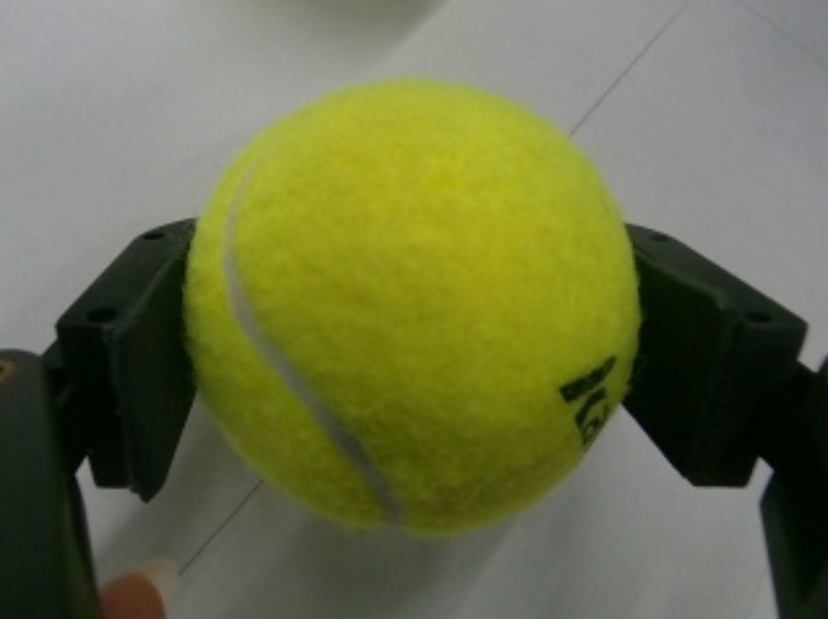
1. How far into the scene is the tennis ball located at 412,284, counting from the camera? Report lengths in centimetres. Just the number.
5.8
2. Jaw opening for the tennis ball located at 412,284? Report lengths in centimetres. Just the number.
5.7
